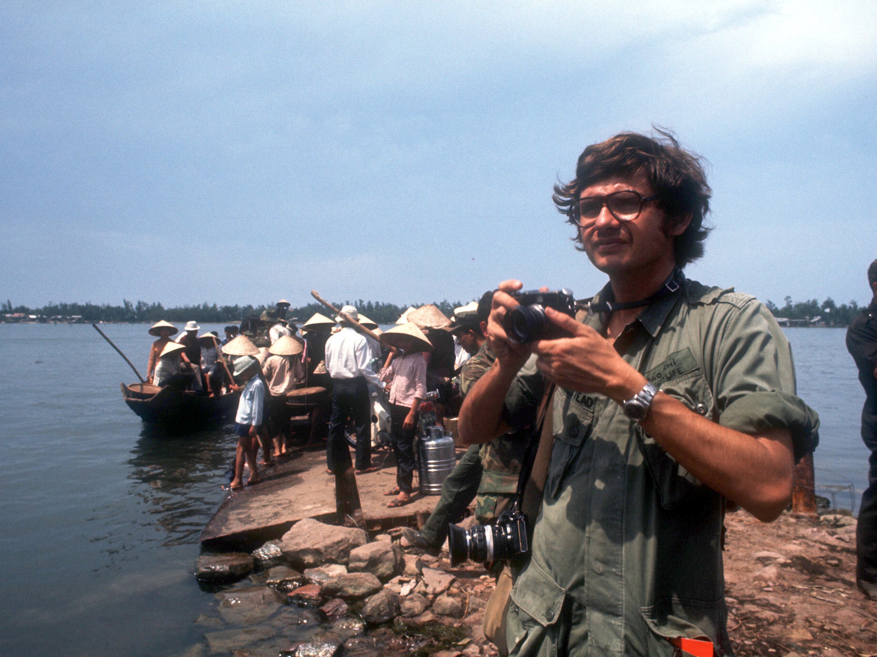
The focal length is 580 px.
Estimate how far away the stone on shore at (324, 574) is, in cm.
527.7
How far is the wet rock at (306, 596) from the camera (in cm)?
508.6
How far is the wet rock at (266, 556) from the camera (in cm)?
585.2
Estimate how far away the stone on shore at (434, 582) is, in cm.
477.3
